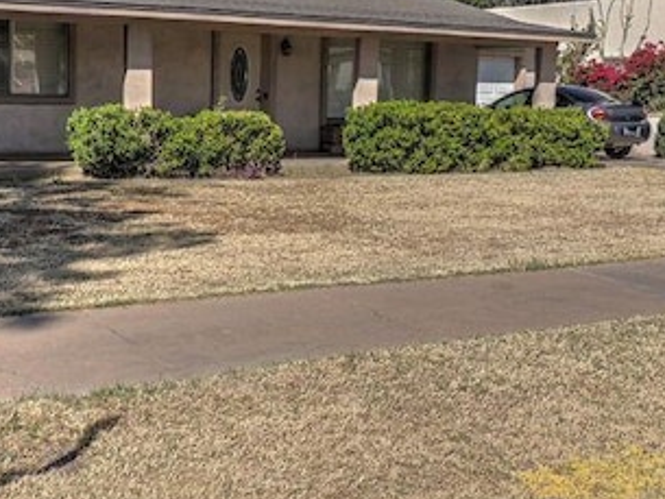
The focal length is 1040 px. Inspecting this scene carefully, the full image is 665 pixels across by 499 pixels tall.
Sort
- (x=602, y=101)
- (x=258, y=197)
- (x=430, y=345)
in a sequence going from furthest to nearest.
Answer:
(x=602, y=101), (x=258, y=197), (x=430, y=345)

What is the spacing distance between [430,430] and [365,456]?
494 millimetres

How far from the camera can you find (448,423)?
4935 millimetres

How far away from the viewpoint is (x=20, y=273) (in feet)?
26.1

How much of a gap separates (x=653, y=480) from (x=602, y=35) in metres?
31.6

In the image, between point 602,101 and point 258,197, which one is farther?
point 602,101

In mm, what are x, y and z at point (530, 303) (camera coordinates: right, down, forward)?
(1418, 390, 7666)

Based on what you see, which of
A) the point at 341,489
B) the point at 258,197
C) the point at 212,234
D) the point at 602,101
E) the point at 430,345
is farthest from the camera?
the point at 602,101

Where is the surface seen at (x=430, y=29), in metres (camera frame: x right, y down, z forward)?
(1.82, -4.13, 19.58)

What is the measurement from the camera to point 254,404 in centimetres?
504

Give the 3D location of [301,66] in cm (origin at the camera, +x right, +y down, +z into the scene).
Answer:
(-63, -372, 2100)

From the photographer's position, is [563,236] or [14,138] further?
[14,138]

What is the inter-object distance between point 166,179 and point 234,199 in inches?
94.8

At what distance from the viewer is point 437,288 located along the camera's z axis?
8.07m

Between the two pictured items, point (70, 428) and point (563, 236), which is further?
point (563, 236)

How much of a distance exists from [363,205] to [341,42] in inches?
357

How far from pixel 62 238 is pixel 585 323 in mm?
5015

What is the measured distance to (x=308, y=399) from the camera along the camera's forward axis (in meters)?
5.16

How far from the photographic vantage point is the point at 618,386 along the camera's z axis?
5.67 meters

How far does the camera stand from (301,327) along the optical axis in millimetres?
6629

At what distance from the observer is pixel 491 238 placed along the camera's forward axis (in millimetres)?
10661

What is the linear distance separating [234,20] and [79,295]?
35.2ft

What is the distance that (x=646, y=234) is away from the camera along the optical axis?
1138cm
